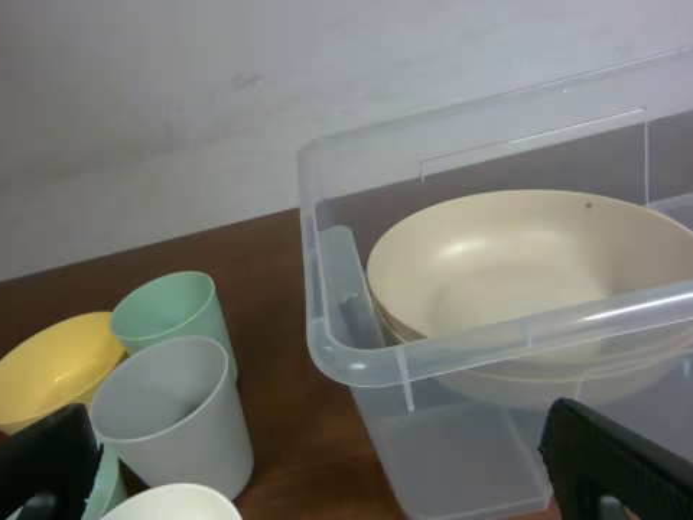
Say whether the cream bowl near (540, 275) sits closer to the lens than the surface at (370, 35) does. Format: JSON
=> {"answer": true}
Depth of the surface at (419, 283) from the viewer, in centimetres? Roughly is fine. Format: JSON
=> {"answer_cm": 35}
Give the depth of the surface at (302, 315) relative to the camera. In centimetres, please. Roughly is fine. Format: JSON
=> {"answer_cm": 42}
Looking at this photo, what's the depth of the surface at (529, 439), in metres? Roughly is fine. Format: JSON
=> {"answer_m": 0.21}
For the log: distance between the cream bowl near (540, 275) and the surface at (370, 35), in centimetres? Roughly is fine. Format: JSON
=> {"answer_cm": 34}
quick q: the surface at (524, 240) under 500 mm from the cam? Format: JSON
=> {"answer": true}
